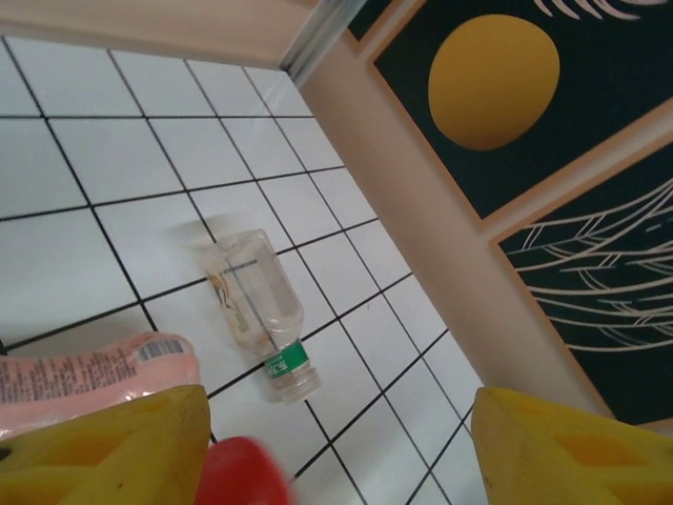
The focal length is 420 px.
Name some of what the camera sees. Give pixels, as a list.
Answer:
- clear green-capped bottle (258, 305)
- red cap (242, 472)

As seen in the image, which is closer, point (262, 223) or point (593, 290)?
point (262, 223)

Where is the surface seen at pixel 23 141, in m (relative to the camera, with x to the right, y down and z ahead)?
(-0.273, -0.100, 0.362)

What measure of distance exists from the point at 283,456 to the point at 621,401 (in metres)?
0.485

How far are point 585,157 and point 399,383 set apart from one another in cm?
37.1

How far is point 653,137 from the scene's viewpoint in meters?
0.480

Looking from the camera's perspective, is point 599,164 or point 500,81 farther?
point 500,81

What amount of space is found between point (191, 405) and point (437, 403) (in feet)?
1.652

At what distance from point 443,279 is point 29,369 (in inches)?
22.45

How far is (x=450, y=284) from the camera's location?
67.8 centimetres

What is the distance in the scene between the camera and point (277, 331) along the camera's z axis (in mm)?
371

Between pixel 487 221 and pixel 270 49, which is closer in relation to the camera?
pixel 487 221

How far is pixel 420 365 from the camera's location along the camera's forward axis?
1.797 feet

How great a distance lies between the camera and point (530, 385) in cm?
63.8

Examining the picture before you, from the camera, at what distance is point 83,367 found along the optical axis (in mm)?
255

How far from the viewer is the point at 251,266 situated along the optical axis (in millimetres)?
386

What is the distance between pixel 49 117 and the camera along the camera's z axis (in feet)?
1.275

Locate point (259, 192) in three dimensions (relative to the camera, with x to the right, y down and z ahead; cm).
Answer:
(-9.3, -7.8, 51.7)
